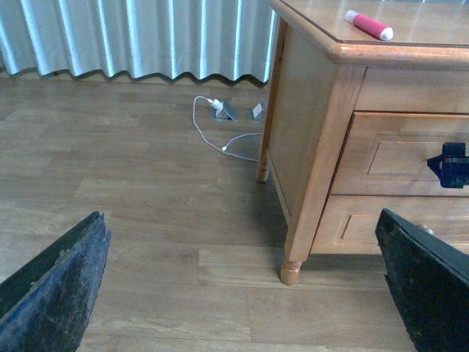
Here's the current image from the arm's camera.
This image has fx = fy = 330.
What is the distance that the fingertips are from the marker?
17.3 inches
